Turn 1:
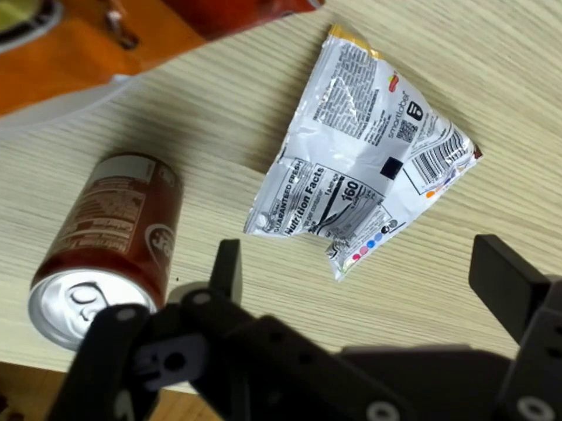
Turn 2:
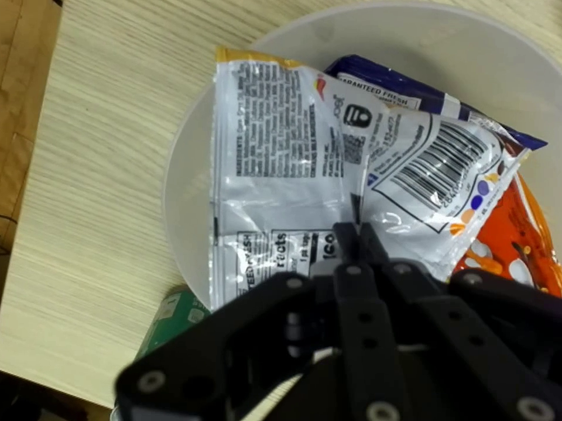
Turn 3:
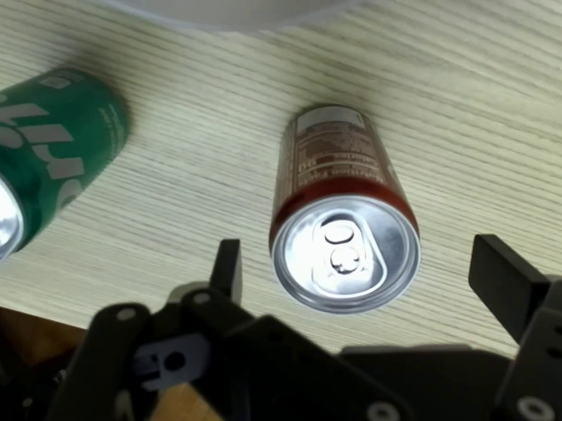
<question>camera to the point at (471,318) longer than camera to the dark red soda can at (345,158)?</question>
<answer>yes</answer>
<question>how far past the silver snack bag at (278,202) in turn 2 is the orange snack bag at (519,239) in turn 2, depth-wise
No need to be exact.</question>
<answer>4 centimeters</answer>
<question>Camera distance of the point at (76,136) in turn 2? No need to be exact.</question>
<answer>28 centimeters</answer>
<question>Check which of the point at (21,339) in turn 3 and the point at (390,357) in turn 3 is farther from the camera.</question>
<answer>the point at (21,339) in turn 3</answer>
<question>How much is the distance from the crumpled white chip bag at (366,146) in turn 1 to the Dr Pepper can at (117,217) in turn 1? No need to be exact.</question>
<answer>14 centimeters</answer>
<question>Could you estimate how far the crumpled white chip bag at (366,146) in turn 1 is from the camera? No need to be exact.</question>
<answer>24 centimeters</answer>
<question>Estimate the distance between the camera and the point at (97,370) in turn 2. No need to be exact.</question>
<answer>41 centimeters</answer>
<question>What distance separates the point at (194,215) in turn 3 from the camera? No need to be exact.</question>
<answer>27 centimeters</answer>
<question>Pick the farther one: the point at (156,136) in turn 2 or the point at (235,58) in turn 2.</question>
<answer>the point at (156,136) in turn 2</answer>
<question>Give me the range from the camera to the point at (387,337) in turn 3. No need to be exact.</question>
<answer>32 centimeters</answer>
